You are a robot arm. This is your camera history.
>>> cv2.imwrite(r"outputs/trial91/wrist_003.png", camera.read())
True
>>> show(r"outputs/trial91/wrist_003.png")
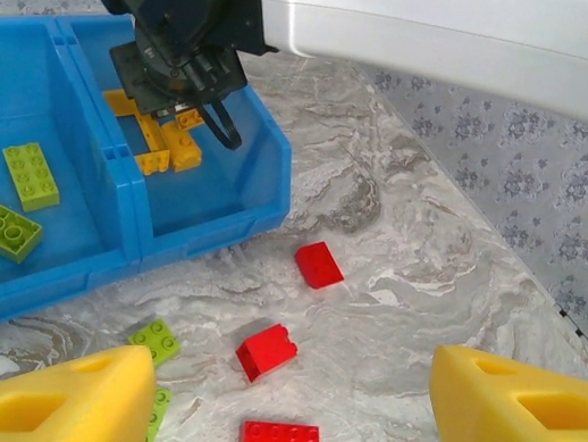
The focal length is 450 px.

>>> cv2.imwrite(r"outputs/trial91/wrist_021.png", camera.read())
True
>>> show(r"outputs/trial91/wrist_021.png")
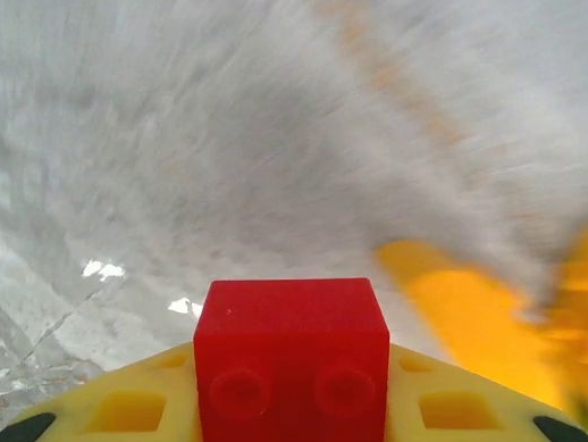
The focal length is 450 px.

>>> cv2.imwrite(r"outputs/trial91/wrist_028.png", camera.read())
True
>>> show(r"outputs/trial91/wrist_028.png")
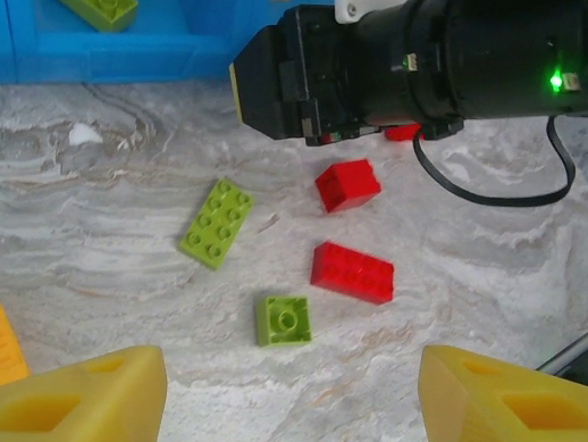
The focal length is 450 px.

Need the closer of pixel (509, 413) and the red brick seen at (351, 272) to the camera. pixel (509, 413)
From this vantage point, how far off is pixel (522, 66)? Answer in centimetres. 15.7 cm
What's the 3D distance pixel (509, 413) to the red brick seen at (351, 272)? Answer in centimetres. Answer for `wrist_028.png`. 27.7 cm
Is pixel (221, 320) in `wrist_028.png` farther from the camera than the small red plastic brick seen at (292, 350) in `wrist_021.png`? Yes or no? yes
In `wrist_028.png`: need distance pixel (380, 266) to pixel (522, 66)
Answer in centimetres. 21.7 cm
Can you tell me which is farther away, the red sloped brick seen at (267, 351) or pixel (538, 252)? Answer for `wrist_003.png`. pixel (538, 252)
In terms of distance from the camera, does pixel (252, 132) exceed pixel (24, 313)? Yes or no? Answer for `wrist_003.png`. yes
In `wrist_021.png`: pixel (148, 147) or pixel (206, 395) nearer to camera pixel (206, 395)
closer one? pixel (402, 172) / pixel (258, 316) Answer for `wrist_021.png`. pixel (258, 316)
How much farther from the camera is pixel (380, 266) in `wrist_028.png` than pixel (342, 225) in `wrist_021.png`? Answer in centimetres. 21.6 cm
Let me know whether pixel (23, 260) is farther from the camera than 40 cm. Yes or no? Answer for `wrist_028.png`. no
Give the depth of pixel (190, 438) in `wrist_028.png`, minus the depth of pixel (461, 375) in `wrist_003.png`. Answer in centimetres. 18.9 cm
